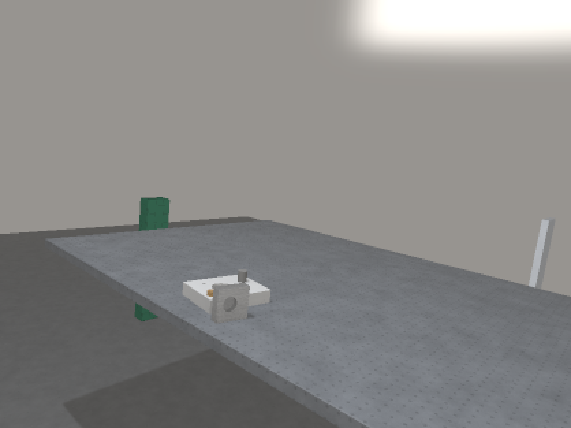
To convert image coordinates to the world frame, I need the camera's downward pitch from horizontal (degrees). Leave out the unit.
9
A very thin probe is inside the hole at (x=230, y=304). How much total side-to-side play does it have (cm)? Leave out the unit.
3.3
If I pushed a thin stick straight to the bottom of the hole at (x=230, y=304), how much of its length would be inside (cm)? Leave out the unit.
1.2
